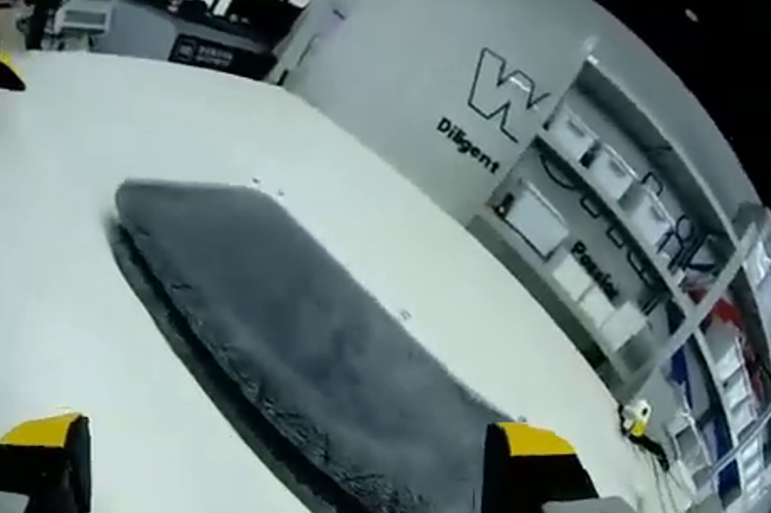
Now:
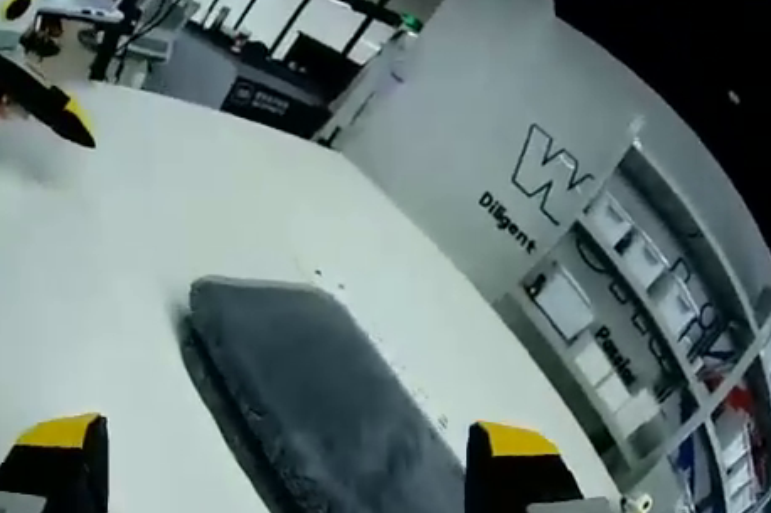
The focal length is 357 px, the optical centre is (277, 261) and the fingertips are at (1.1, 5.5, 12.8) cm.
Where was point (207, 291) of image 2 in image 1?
[131, 191]
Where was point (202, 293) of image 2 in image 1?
[126, 193]
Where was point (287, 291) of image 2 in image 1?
[216, 190]
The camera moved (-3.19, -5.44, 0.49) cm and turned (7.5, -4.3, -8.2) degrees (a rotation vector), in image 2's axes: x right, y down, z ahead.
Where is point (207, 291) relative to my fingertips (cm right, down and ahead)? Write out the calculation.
Same point in image 1: (131, 191)
Lens distortion: too large to triangulate
Depth ≈ 25.6 cm
Right of the camera = (x - centre x) × depth / focal length = (207 - 277) × 25.6 / 357 = -5.0 cm
Down from the camera = (y - centre y) × depth / focal length = (291 - 261) × 25.6 / 357 = 2.2 cm
From the fingertips = (right, down, depth) - fingertips = (-5.0, 2.2, 25.6) - (1.1, 5.5, 12.8) = (-6.1, -3.3, 12.8) cm
Would closing now pinch that exact spot? no
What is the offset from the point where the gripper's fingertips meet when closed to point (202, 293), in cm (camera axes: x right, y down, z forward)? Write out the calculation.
Same point in image 1: (126, 193)
Lens distortion: too large to triangulate
Depth ≈ 25.4 cm
Right of the camera = (x - centre x) × depth / focal length = (202 - 277) × 25.4 / 357 = -5.3 cm
Down from the camera = (y - centre y) × depth / focal length = (293 - 261) × 25.4 / 357 = 2.3 cm
From the fingertips = (right, down, depth) - fingertips = (-5.3, 2.3, 25.4) - (1.1, 5.5, 12.8) = (-6.4, -3.2, 12.6) cm
Would closing now pinch that exact spot? no
